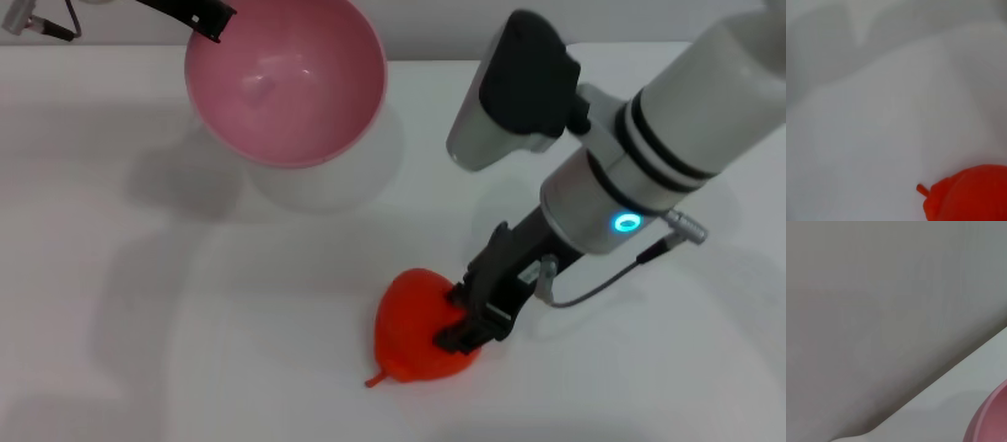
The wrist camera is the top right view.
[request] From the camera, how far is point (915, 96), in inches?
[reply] Approx. 11 in.
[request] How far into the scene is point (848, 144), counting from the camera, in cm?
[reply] Approx. 28 cm.
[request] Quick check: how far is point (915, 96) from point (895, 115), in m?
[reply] Approx. 0.03 m.
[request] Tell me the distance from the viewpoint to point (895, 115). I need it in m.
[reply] Approx. 0.27 m.
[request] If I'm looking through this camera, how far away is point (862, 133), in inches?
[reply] Approx. 11 in.
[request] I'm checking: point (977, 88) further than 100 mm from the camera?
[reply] Yes.
